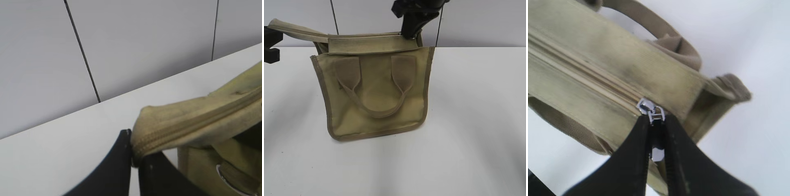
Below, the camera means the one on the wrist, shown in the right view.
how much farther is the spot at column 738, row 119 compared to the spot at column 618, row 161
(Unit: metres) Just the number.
0.257

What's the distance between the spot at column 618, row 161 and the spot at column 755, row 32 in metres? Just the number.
0.329

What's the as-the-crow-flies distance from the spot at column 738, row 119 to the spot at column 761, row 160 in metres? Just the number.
0.075

